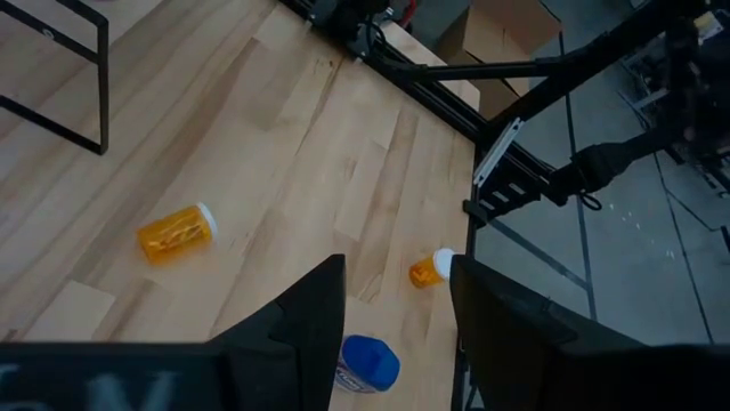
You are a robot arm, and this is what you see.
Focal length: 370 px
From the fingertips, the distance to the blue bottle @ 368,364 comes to 298 mm.
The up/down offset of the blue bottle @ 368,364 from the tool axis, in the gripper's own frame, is 220 mm down.
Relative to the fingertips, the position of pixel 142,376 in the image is lower.
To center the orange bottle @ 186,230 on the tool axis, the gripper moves 197 mm to the left and 94 mm down.
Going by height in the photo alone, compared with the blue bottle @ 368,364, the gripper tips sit higher.
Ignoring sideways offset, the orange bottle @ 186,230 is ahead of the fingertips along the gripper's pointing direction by 250 mm.
